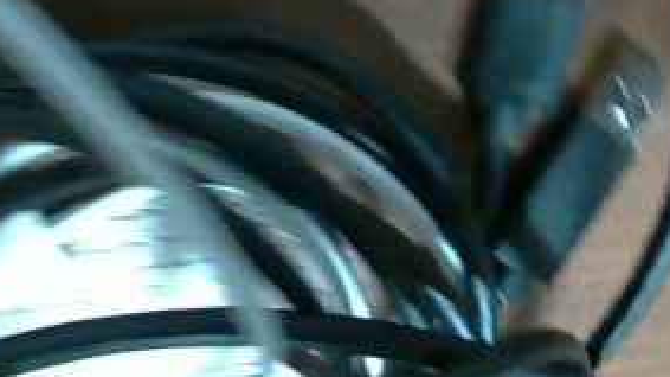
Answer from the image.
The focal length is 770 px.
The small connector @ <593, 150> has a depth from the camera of 13.2 cm.
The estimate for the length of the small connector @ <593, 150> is 4.1 cm.
